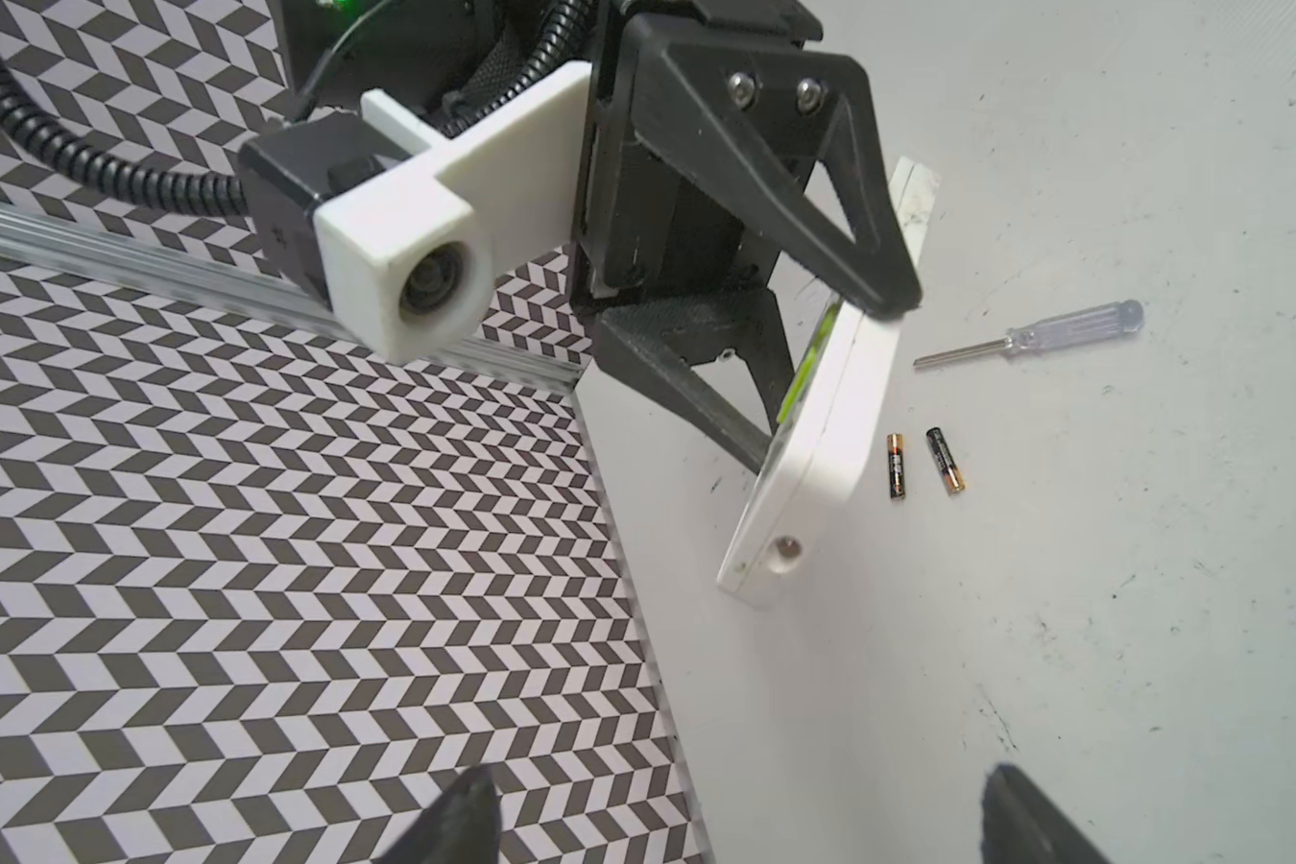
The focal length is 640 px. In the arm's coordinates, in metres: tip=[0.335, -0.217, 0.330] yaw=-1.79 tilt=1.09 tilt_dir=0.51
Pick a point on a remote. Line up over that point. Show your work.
Remote: pixel (830, 434)
Where the gripper would land: (1282, 657)
Offset right in the picture ≈ 0.000 m
Offset up in the picture ≈ 0.054 m
Picture right, in the arm's axes = (cos(yaw), sin(yaw)) = (cos(-1.79), sin(-1.79)) = (-0.217, -0.976)
Picture up, in the arm's axes = (-sin(yaw), cos(yaw)) = (0.976, -0.217)
Move = offset right · picture right + offset up · picture up = 0.000 · (-0.217, -0.976) + 0.054 · (0.976, -0.217) = (0.053, -0.012) m
Target = tip + move = (0.335, -0.217) + (0.053, -0.012) = (0.388, -0.229) m
Distance to move = √(0.053² + (-0.012)²) = 0.054 m
Lined up already (within 0.02 m)? 0.054 ≥ 0.02, so no
